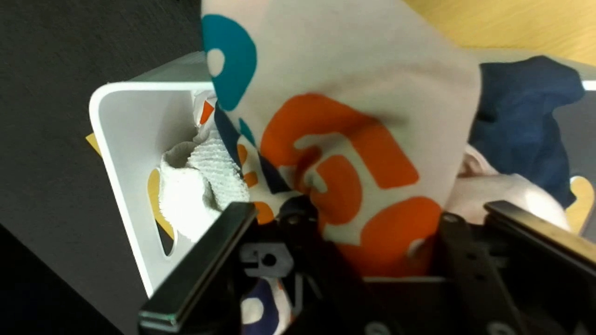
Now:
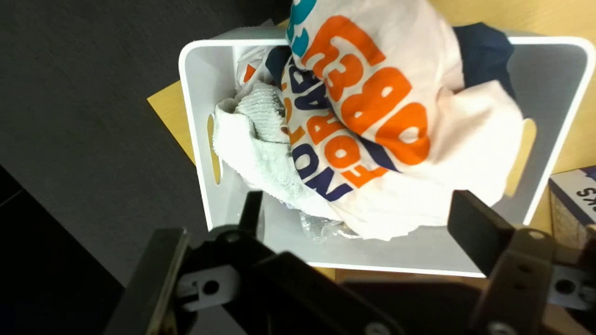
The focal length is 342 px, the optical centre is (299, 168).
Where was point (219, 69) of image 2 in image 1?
[163, 108]
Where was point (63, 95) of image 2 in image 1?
[26, 113]
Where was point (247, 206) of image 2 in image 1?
on the gripper
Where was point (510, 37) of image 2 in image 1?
[584, 81]
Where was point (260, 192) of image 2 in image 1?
moved
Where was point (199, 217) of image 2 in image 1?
hidden
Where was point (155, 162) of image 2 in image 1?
hidden
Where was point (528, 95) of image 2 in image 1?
[579, 145]
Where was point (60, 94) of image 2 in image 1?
[23, 112]
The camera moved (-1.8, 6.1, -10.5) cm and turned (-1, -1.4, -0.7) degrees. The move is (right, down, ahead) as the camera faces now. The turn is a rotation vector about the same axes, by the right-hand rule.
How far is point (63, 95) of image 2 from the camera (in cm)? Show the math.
Match in image 1: (26, 113)
Lens distortion: small
Without the rotation = (26, 113) rotated by (1, 1.4, 0.7) degrees = (39, 105)
Disparity in x = 39 - 63 = -24 px
Pixels from centre = 39 - 299 = -260 px
Depth = (focal length * move right - pixels from centre * move ahead) / disparity = (342 * (-1.8) - (-260) * (-10.5)) / (-24) = (-615.6 - 2730) / (-24) = -3345.6 / (-24) = 139.4 cm
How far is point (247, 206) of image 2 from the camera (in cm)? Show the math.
Match in image 1: it moves with the camera, so can't triangulate
Estimated depth ~ 13.8 cm
